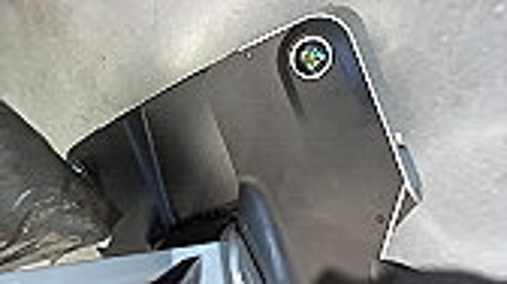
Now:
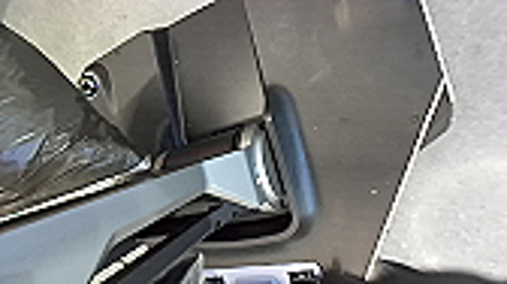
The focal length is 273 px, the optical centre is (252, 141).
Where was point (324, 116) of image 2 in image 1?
[296, 213]
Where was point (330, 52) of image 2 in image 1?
[296, 153]
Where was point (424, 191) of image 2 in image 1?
[407, 221]
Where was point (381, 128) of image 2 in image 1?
[349, 227]
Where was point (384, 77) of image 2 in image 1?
[348, 179]
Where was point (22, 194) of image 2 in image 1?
out of view
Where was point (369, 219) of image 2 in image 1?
out of view
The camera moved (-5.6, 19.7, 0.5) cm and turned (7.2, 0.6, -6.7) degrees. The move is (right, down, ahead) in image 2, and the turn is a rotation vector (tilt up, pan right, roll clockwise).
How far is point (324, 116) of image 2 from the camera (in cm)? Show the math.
Match in image 1: (296, 213)
Lens distortion: small
Corrected for the turn = (296, 213) rotated by (-7.2, -0.6, 6.7) degrees = (284, 256)
Shift in y = 256 - 116 = 140 px
Pixels from centre = 256 - 141 = 115 px
Depth = (focal length * move down - pixels from centre * move ahead) / shift = (273 * 19.7 - 115 * 0.5) / 140 = (5378.1 - 57.5) / 140 = 5320.6 / 140 = 38.0 cm
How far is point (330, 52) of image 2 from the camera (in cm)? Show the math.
Match in image 1: (296, 153)
Lens distortion: small
Corrected for the turn = (296, 153) rotated by (-7.2, -0.6, 6.7) degrees = (290, 193)
Shift in y = 193 - 52 = 141 px
Pixels from centre = 193 - 141 = 52 px
Depth = (focal length * move down - pixels from centre * move ahead) / shift = (273 * 19.7 - 52 * 0.5) / 141 = (5378.1 - 26) / 141 = 5352.1 / 141 = 38.0 cm
